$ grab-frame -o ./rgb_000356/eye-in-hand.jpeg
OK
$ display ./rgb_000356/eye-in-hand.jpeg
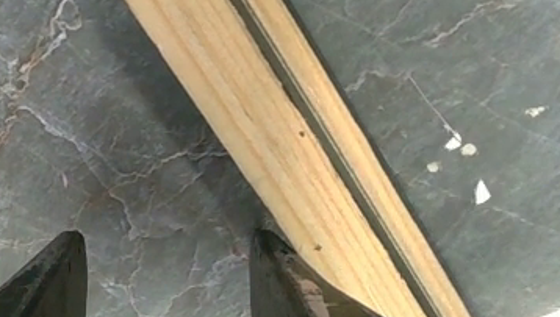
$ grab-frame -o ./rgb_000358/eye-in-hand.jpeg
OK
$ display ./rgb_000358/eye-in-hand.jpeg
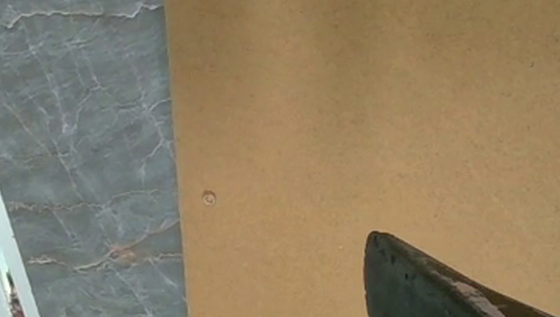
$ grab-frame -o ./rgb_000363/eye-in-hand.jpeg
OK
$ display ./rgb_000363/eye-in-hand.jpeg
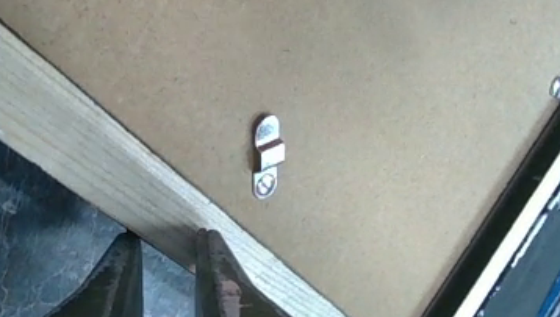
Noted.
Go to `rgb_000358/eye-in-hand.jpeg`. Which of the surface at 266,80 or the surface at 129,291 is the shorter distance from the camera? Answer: Looking at the surface at 266,80 and the surface at 129,291, the camera sits closer to the surface at 266,80.
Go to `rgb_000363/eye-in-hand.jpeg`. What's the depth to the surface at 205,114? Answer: Along the camera's viewing axis, the surface at 205,114 is 15.0 centimetres out.
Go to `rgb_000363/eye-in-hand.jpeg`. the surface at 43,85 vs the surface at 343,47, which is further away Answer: Between the surface at 43,85 and the surface at 343,47, the more distant from the lens is the surface at 343,47.
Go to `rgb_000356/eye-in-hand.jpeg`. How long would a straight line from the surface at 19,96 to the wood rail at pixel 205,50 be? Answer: distance from the surface at 19,96 to the wood rail at pixel 205,50 is roughly 4.4 centimetres
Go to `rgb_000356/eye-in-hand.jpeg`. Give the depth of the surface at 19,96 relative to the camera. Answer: Seen from the camera, the surface at 19,96 lies at a depth of 13.8 centimetres.
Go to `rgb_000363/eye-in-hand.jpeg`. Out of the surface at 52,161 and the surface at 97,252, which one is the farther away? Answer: Between the surface at 97,252 and the surface at 52,161, the one that lies farther from the camera is the surface at 97,252.
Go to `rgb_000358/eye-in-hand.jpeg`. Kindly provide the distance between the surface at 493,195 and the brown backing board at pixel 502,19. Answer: In the real scene, the surface at 493,195 and the brown backing board at pixel 502,19 are separated by 5.5 centimetres, point to point.
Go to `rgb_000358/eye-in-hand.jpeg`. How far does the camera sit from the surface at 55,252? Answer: Measured from the camera, the surface at 55,252 is 27.7 centimetres away.
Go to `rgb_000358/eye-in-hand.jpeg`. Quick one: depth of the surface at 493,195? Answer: The camera sees the surface at 493,195 at a depth of 21.7 centimetres.
